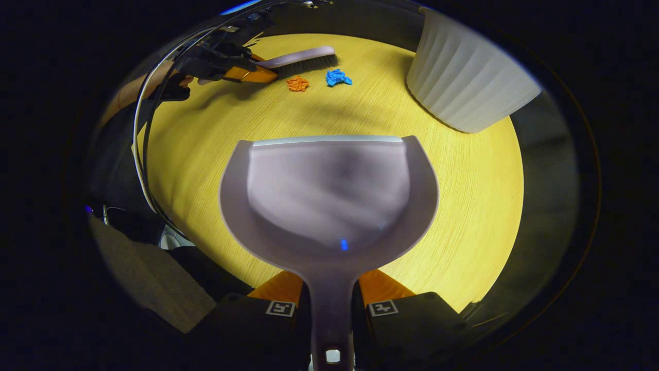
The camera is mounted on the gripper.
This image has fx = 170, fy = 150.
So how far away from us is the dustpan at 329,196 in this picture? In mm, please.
Its depth is about 172 mm.
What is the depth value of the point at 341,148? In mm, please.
Maybe 176 mm.
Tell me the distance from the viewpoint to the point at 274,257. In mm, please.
122 mm from the camera.
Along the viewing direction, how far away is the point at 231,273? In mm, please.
Roughly 168 mm from the viewpoint.
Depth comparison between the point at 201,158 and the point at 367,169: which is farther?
the point at 201,158
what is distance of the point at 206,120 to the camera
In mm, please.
I'd estimate 223 mm.
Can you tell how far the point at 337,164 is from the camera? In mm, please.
The depth is 176 mm.
